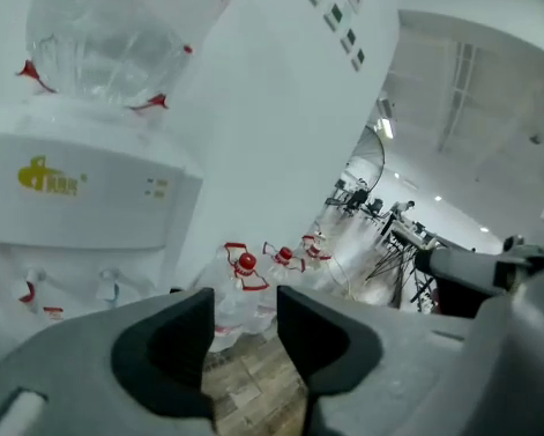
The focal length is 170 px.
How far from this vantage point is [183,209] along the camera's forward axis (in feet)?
0.60

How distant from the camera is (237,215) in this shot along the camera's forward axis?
0.65 meters

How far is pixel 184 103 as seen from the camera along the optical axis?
324 millimetres

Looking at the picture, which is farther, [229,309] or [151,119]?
[229,309]

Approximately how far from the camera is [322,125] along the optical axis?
0.70 meters

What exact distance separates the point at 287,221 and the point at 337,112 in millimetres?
588

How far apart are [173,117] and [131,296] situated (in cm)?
38.3

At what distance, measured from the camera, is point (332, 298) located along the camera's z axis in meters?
0.08

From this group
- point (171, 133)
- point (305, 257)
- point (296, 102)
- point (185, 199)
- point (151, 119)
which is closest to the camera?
point (185, 199)

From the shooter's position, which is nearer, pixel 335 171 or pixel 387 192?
pixel 335 171

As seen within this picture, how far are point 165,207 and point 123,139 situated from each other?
8.4cm

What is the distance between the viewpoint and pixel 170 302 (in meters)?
0.06

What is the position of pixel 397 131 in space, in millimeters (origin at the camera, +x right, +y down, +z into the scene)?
(3654, -2362, 4153)

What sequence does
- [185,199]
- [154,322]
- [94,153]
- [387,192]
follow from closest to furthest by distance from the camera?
[154,322] → [94,153] → [185,199] → [387,192]

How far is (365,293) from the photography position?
86.18 inches

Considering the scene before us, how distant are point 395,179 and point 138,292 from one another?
25.988ft

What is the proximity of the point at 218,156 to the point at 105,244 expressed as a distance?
0.40m

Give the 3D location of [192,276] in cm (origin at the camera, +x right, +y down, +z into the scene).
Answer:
(-32.8, 25.4, 66.9)

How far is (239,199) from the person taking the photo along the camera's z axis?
0.61m

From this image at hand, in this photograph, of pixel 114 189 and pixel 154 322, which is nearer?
pixel 154 322

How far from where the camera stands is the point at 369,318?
0.06 meters

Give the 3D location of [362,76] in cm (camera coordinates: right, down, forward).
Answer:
(48.8, -70.5, 69.8)

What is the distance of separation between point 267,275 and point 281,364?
0.53m
